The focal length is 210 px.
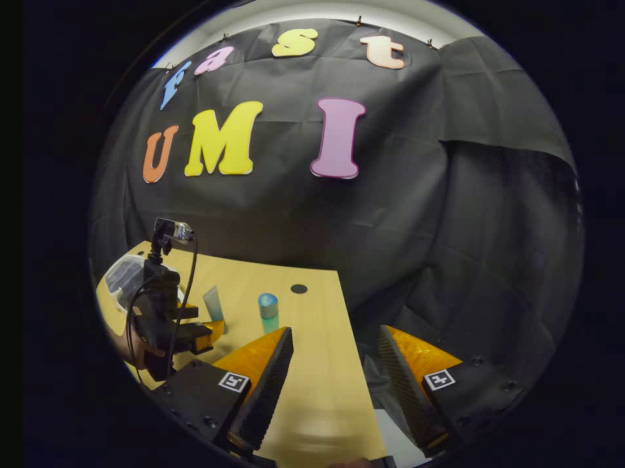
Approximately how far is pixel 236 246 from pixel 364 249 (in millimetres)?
505

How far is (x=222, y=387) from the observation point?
0.06m

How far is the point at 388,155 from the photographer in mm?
683

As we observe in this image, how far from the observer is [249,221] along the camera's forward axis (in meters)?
0.78

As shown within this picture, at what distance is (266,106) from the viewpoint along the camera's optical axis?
63.8 centimetres

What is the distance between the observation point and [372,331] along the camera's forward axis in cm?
95.4

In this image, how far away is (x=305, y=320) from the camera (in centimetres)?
55.5

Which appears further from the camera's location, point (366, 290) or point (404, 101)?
point (366, 290)

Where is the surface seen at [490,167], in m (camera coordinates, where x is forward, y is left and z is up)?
(0.493, -0.574, 0.274)

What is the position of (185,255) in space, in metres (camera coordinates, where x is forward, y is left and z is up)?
(0.856, 0.590, -0.093)

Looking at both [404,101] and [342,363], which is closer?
[342,363]

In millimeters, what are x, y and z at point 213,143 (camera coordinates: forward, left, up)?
(689, 381, 400)

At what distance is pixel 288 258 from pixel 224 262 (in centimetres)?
26.5

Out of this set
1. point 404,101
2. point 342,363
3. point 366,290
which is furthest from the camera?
point 366,290

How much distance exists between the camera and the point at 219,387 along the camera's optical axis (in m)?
0.06

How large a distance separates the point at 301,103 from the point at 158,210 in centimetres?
77.0

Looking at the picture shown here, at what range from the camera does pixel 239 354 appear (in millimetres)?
97

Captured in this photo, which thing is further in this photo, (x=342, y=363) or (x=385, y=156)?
(x=385, y=156)

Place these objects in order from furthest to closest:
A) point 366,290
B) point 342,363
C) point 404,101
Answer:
point 366,290
point 404,101
point 342,363

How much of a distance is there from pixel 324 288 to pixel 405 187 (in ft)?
1.67

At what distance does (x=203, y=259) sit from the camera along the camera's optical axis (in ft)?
2.69

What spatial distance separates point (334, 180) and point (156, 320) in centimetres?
67.5

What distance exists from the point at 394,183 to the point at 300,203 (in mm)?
349
